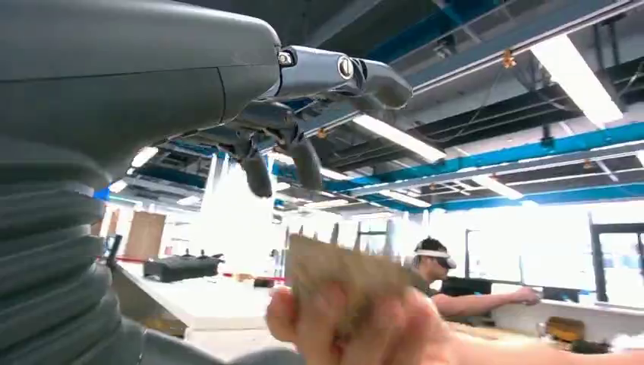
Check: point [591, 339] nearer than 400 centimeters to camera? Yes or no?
yes
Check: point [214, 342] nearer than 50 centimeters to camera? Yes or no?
yes
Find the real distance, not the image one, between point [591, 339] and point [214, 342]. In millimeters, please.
Close to 2222 millimeters.
